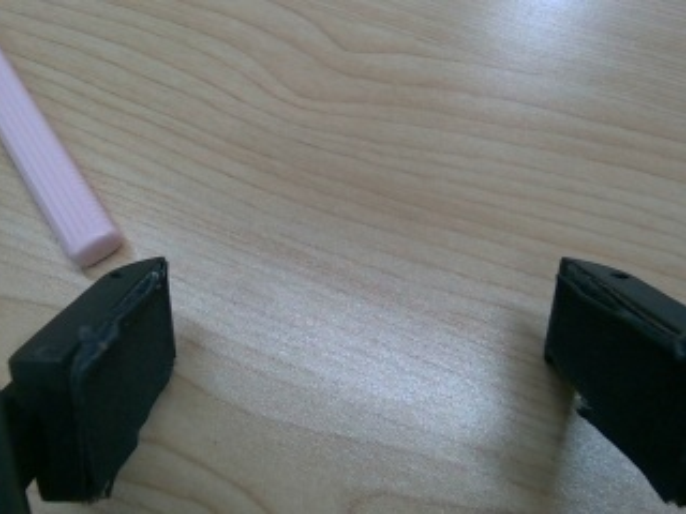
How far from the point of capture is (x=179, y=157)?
128 mm

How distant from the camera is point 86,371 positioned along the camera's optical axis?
0.192ft

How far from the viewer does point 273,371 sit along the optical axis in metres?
0.102

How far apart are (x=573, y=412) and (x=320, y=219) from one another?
0.236 ft

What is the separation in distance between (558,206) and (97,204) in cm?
12.0

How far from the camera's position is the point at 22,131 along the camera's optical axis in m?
0.124

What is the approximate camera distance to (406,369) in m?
0.103

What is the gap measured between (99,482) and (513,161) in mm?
121

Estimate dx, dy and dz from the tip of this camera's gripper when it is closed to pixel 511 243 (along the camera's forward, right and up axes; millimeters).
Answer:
(7, 39, 12)

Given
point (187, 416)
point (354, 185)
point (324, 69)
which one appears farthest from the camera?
point (324, 69)

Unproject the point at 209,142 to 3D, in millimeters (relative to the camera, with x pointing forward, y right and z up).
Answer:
(130, -38, 33)

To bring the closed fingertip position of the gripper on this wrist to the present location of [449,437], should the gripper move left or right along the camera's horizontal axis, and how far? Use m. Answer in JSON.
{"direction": "right", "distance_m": 0.019}

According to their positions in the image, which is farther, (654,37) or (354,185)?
(654,37)

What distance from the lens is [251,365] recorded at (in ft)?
0.335

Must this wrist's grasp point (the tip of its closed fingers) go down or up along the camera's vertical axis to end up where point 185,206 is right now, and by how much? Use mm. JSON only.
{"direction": "up", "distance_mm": 22}

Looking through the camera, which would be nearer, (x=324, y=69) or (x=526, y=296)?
(x=526, y=296)

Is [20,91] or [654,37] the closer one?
[20,91]

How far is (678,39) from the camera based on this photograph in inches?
6.24

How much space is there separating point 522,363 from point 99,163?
12.0 centimetres

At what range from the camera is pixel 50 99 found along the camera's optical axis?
5.37 inches

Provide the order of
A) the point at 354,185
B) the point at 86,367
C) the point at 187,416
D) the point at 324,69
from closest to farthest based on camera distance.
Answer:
the point at 86,367 < the point at 187,416 < the point at 354,185 < the point at 324,69

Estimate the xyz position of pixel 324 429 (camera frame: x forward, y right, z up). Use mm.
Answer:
(97, -4, -36)

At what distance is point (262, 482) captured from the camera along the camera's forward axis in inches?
3.60

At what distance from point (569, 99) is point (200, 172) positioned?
111 millimetres

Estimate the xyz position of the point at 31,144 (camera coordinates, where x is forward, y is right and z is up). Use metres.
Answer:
(0.122, -0.085, 0.031)

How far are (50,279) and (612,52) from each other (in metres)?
0.179

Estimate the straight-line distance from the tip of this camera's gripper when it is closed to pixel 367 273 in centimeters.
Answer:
0.6
